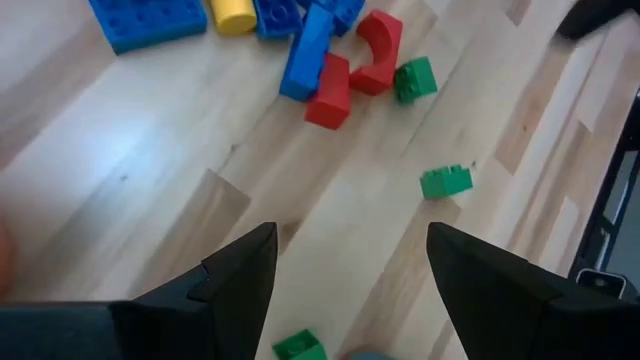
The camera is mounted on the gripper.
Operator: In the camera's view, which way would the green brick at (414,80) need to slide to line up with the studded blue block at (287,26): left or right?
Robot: Left.
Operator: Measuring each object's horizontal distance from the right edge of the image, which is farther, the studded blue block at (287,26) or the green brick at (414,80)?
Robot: The studded blue block.
